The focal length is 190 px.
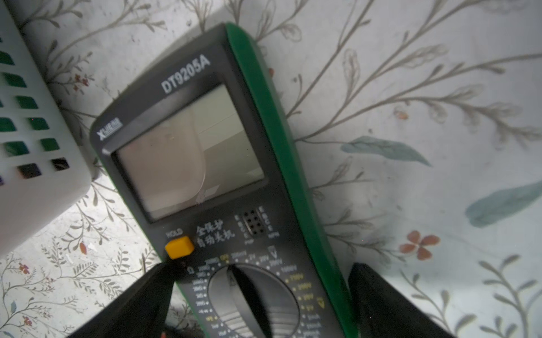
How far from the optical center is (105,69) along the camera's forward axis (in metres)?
0.106

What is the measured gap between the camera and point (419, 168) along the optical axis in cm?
8.4

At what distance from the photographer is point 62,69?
0.371ft

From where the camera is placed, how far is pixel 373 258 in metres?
0.101

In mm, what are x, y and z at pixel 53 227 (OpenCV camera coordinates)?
(-176, 48, 159)

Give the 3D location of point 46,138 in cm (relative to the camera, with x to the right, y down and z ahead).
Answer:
(-11.5, -1.4, 10.1)

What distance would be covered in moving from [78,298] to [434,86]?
0.998 ft

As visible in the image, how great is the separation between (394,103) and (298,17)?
5.2cm

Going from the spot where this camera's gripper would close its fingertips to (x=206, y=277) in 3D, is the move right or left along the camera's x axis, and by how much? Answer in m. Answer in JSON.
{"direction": "left", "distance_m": 0.029}

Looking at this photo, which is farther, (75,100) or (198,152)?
(75,100)

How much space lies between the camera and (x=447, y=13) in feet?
0.222

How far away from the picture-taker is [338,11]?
7.5 cm

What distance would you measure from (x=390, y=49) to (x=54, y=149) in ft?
0.556

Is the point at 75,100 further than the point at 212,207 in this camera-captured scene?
Yes

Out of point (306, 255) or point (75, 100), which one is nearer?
point (306, 255)

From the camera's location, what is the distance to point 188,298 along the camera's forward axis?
0.340 ft

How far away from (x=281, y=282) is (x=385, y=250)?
5.7 cm

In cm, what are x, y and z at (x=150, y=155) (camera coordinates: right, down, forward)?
(-5.2, -0.5, 8.8)

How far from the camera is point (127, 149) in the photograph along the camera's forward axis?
89 mm

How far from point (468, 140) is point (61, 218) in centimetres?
26.3

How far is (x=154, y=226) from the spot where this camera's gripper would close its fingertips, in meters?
0.059

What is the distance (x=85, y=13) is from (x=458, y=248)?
217 mm

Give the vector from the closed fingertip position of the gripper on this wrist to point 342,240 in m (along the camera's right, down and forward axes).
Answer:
(0.042, -0.013, 0.007)

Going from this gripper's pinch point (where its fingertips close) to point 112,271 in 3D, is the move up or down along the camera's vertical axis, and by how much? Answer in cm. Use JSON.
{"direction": "down", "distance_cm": 3.1}

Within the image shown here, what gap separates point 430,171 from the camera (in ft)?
0.273
